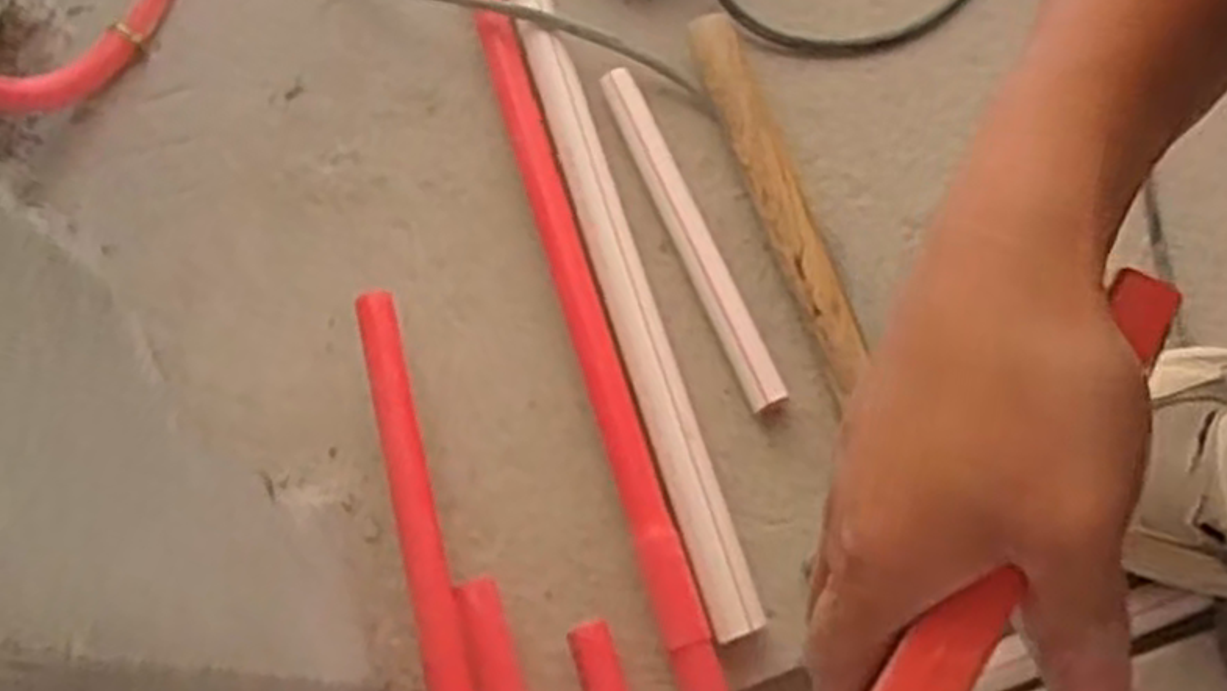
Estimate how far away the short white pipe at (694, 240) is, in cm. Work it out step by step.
Endpoints: (612, 70), (775, 414)
Physical size: about 20.6 cm
Apparent size = sqrt((775 - 612)^2 + (414 - 70)^2) = 381 px
Focal length: about 1070 px
Depth = focal length * physical size / apparent size = 1070 * 20.6 / 381 = 57.9 cm
